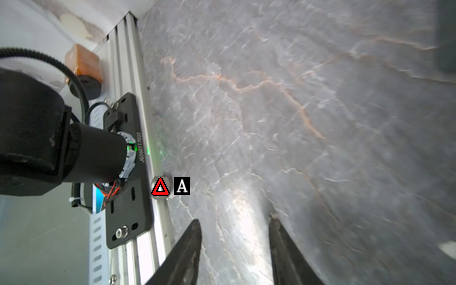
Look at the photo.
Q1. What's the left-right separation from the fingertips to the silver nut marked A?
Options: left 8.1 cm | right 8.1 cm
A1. left 8.1 cm

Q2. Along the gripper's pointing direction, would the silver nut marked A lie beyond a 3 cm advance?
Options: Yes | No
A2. Yes

